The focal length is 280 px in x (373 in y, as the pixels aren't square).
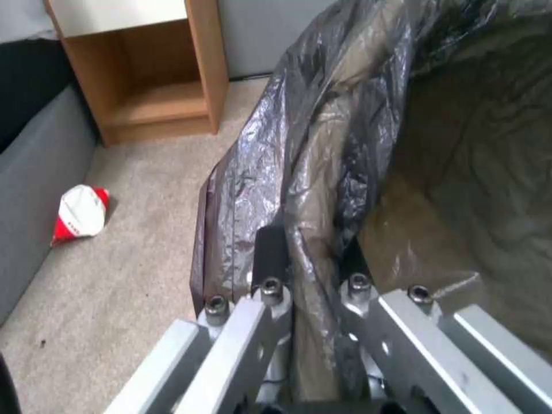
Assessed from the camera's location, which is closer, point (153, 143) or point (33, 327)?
point (33, 327)

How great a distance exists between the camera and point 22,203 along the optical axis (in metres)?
0.625

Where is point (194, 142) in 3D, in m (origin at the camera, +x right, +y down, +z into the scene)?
(-0.269, -0.165, 0.925)

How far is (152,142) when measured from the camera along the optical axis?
3.108ft

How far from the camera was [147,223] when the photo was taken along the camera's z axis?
72.2 cm

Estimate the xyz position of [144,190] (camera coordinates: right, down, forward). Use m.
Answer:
(-0.377, -0.041, 0.803)

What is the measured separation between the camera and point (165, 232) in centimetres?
69.6

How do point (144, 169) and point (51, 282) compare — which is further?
point (144, 169)

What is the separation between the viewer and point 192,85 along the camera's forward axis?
3.410 feet

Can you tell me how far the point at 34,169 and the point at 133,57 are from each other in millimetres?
528

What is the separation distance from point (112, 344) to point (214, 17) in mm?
819

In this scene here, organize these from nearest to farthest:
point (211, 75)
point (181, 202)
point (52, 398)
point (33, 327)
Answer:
1. point (52, 398)
2. point (33, 327)
3. point (181, 202)
4. point (211, 75)

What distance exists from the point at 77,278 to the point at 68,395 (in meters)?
0.218

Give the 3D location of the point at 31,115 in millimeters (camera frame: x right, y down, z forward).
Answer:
(-609, -176, 693)

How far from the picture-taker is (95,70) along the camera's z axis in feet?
2.895

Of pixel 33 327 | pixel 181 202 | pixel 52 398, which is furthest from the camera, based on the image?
pixel 181 202

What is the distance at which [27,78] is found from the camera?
27.00 inches

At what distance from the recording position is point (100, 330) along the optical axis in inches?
21.73

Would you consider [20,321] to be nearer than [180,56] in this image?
Yes

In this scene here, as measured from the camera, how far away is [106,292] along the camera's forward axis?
60.5 centimetres

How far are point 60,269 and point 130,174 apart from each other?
0.916 ft

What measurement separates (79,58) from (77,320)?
588 mm

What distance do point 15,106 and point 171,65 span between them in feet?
1.735
